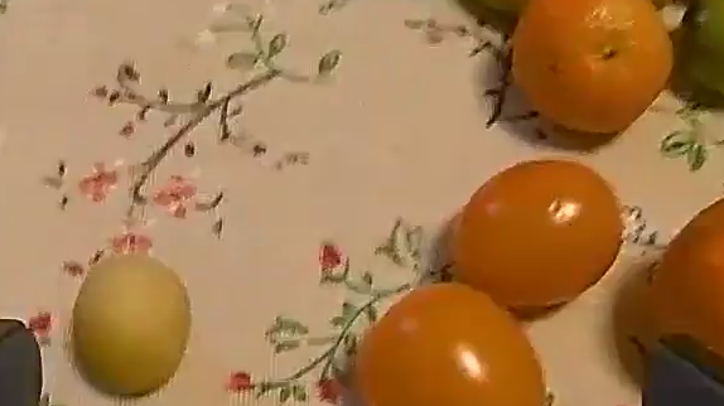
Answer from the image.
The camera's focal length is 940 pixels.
If the orange fruit at (453, 375) is going to bump into the pale yellow fruit at (131, 324) by moving sideways, it has to move which way in the picture, left or right?
[A] right [B] left
[B]
If a robot mixed up left and right and fetched what it thought was the left one of the pale yellow fruit at (131, 324) and the orange fruit at (453, 375) in this image, which would it bring, the orange fruit at (453, 375) or the pale yellow fruit at (131, 324)?
[A] the orange fruit [B] the pale yellow fruit
[A]
